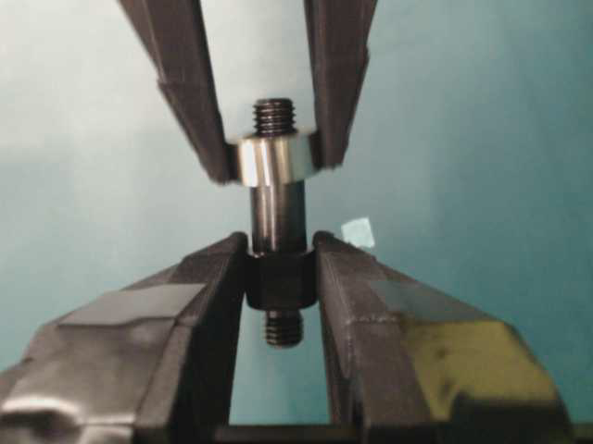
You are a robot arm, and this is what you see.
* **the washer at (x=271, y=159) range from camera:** 5.7 in
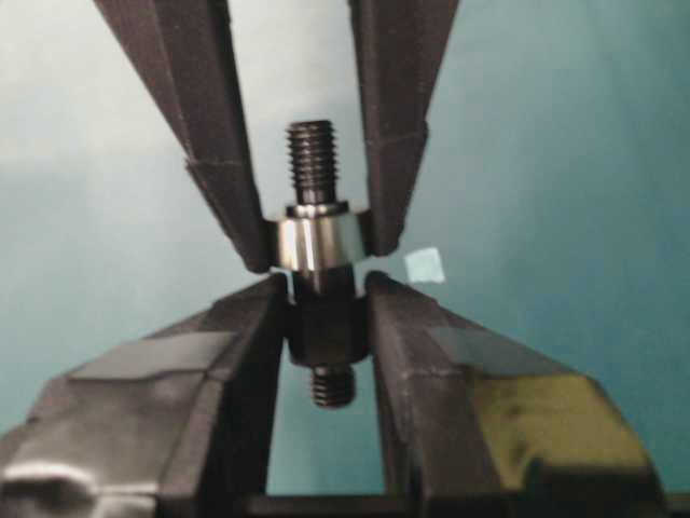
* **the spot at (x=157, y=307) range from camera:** 9.8 in
